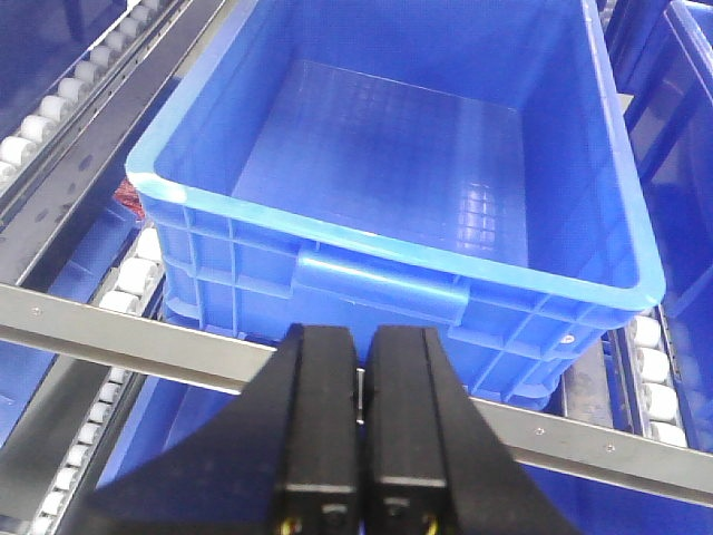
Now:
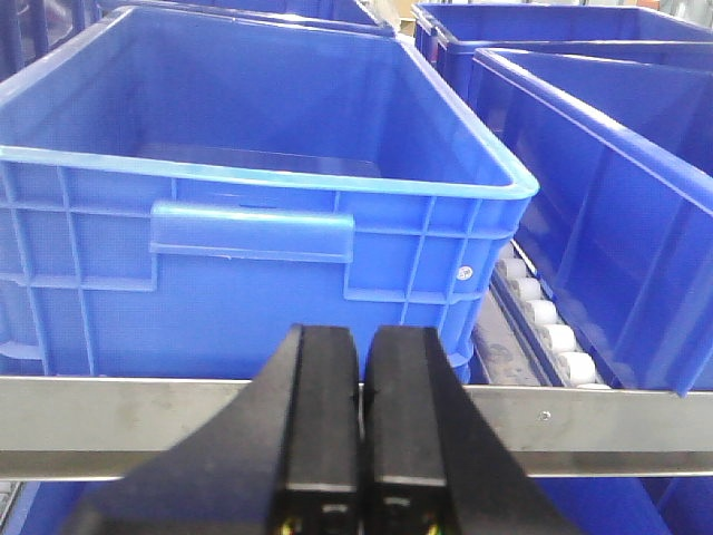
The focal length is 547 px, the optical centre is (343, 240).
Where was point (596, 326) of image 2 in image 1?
[692, 372]
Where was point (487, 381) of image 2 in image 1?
[563, 413]
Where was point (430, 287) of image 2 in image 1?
[531, 339]
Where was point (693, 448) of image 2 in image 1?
out of view
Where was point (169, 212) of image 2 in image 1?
[312, 264]
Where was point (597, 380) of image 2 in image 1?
[676, 422]
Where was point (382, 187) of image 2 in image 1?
[503, 277]
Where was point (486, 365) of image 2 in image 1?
[567, 395]
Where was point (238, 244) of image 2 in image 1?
[364, 294]
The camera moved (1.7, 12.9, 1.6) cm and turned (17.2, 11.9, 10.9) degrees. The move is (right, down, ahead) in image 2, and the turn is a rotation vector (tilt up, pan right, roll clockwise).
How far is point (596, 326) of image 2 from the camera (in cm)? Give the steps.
Same point in image 1: (692, 372)
Lens distortion: small
With the camera's turn undone = (692, 372) rotated by (-17.2, -11.9, -10.9) degrees = (608, 477)
Disparity in y = 477 - 326 = 151 px
Pixels from centre = 477 - 240 = 237 px
Depth = (focal length × move down - pixels from centre × move ahead) / disparity = (547 × 12.9 - 237 × 1.6) / 151 = (7056.3 - 379.2) / 151 = 6677.1 / 151 = 44.2 cm
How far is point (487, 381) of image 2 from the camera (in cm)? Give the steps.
Same point in image 1: (563, 413)
Lens distortion: small
With the camera's turn undone = (563, 413) rotated by (-17.2, -11.9, -10.9) degrees = (506, 557)
Disparity in y = 557 - 381 = 176 px
Pixels from centre = 557 - 240 = 317 px
Depth = (focal length × move down - pixels from centre × move ahead) / disparity = (547 × 12.9 - 317 × 1.6) / 176 = (7056.3 - 507.2) / 176 = 6549.1 / 176 = 37.2 cm
